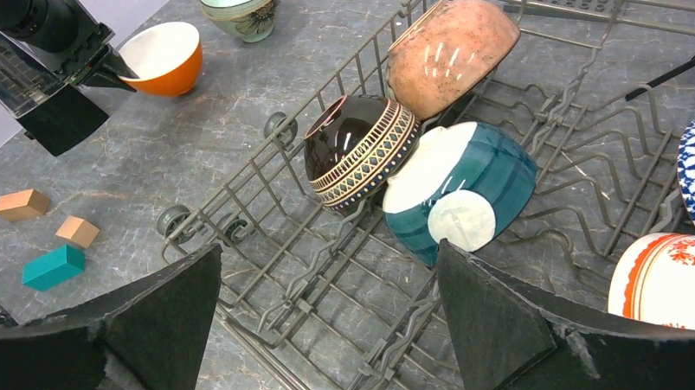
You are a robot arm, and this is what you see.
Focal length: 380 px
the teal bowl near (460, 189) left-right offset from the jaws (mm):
80 to the right
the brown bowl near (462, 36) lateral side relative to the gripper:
right
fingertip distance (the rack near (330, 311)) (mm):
183
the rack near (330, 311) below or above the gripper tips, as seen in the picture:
below
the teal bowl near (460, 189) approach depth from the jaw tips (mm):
73
